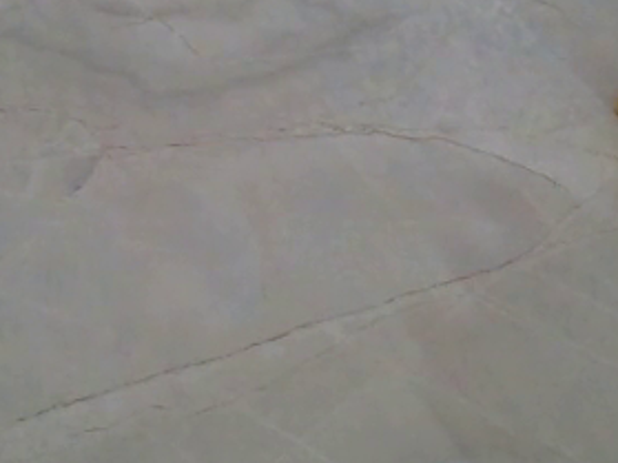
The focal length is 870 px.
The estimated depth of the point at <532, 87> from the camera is 20.3 centimeters.
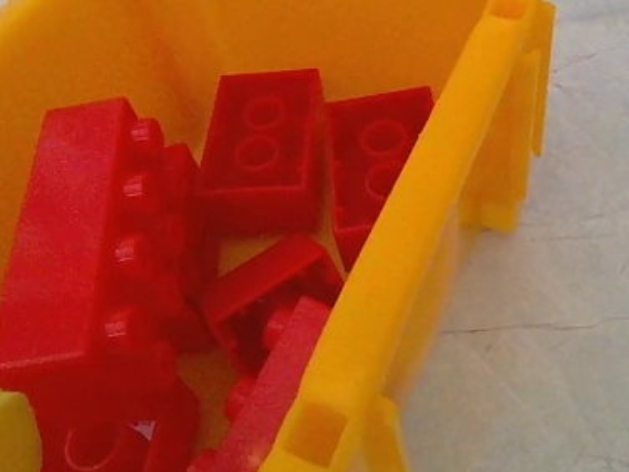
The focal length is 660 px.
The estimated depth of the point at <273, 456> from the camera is 8.8 centimeters.
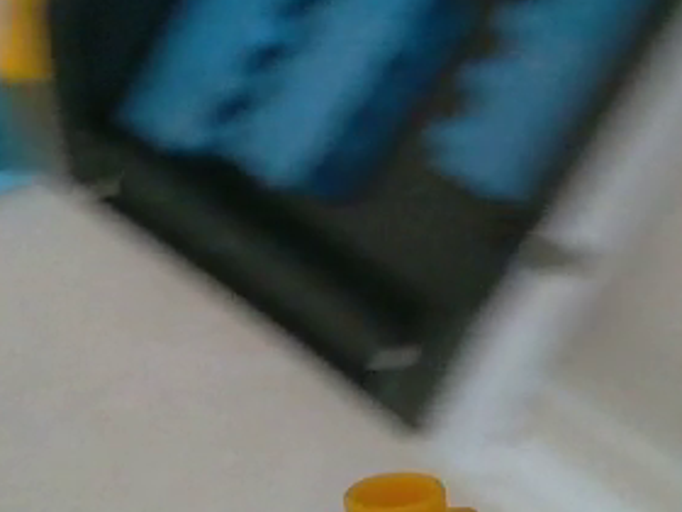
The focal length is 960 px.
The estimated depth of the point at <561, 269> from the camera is 17.7 centimeters.
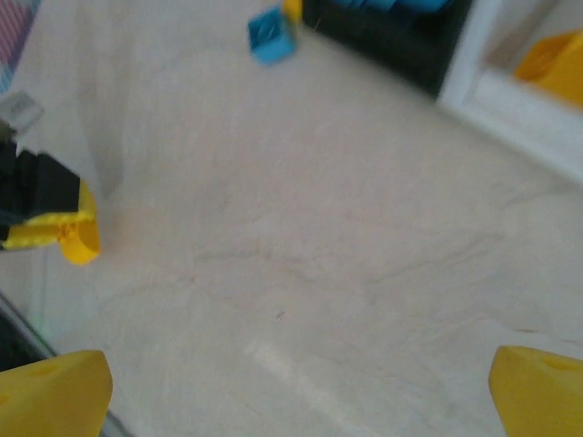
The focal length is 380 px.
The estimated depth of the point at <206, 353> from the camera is 30.9 centimeters.
